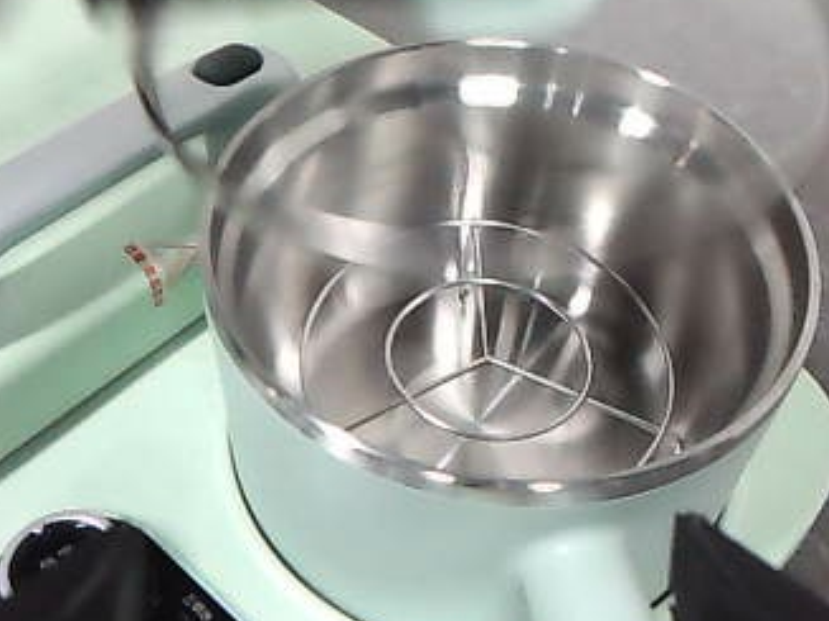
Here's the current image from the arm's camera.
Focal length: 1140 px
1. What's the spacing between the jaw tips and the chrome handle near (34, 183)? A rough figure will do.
0.22 m
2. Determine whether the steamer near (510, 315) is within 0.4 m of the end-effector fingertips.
yes
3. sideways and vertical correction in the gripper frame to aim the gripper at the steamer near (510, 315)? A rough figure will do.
right: 0.03 m, then down: 0.06 m
